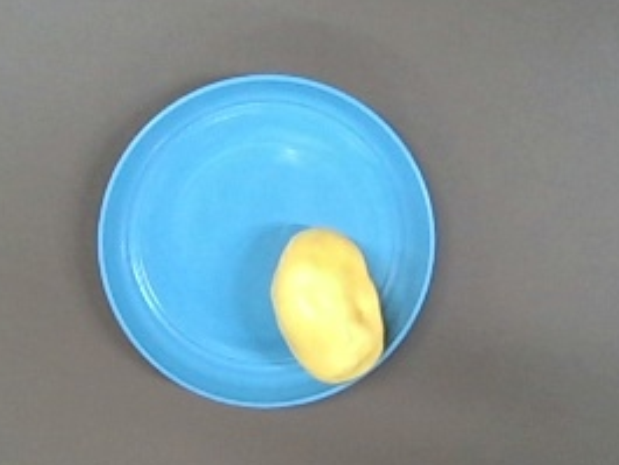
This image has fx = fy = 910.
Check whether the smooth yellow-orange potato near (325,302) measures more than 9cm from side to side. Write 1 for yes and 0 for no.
0
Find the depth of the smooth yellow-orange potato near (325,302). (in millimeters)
~506mm
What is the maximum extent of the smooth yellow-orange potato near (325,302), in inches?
~3.5in
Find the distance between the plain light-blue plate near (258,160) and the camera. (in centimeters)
~54.2cm
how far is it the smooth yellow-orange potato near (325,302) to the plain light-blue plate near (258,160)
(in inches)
~3.9in
